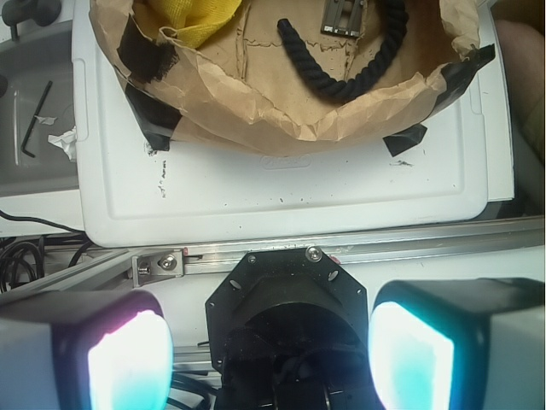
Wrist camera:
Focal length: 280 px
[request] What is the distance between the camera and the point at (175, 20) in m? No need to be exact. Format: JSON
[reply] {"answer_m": 0.26}
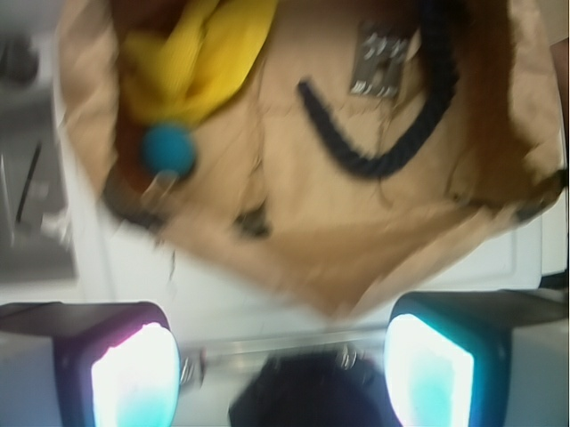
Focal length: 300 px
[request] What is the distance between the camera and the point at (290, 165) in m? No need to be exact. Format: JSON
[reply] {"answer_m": 0.25}
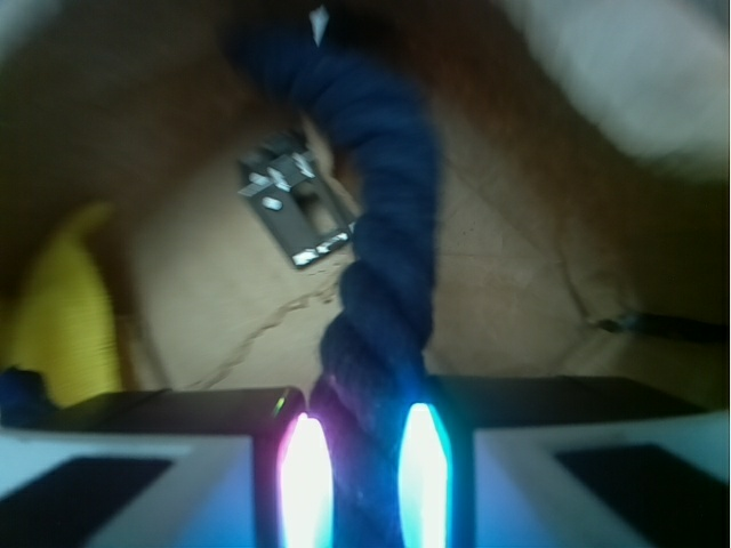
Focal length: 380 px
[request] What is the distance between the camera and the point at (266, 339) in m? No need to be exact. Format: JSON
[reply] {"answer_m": 0.16}
